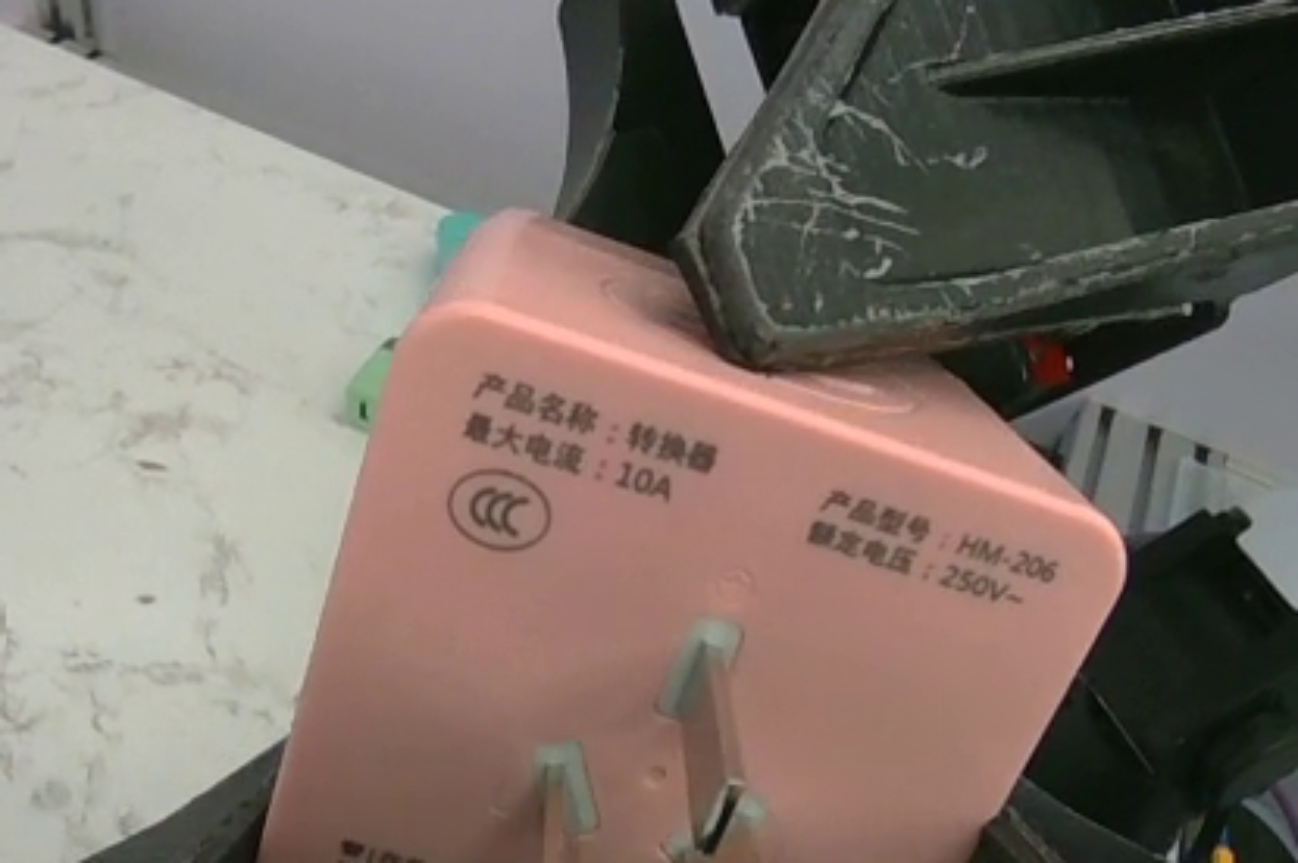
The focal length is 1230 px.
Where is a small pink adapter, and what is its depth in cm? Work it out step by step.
Position in the image: (702, 645)
Edge pixels: (343, 551), (1013, 775)
Apparent size = √((1013 - 343)² + (775 - 551)²) = 706 px
Actual size ≈ 6.0 cm
Distance from the camera = focal length · actual size / apparent size = 1230 · 6.0 / 706 = 10.5 cm
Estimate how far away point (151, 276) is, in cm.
64.7
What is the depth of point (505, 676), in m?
0.10
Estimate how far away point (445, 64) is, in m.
0.76
